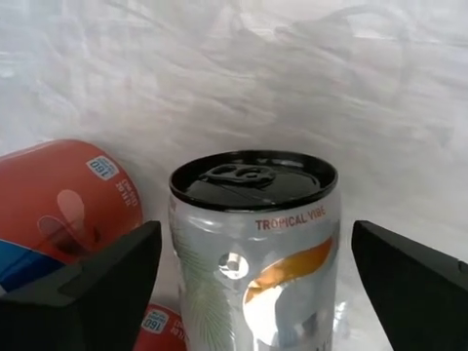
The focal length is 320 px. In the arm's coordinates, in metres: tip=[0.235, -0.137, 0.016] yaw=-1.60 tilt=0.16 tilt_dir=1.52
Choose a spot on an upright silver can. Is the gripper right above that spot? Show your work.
Upright silver can: at (253, 255)
Going straight down, the gripper lands at: (254, 233)
Gap right in the picture ≈ 0.002 m
Gap up in the picture ≈ 0.007 m (as if seen from straight overhead; perspective puts the point's pixel below the landing spot)
Picture right, in the arm's axes = (cos(yaw), sin(yaw)) = (cos(-1.60), sin(-1.60)) = (-0.029, -1.000)
Picture up, in the arm's axes = (-sin(yaw), cos(yaw)) = (1.000, -0.029)
Move = gap right * picture right + gap up * picture up = 0.002 * (-0.029, -1.000) + 0.007 * (1.000, -0.029) = (0.007, -0.002) m
New position = tip + move = (0.235, -0.137) + (0.007, -0.002) = (0.242, -0.139) m
Distance to move = sqrt(0.007^2 + (-0.002)^2) = 0.007 m
Lined up (within 0.02 m)? 0.007 < 0.02, so yes
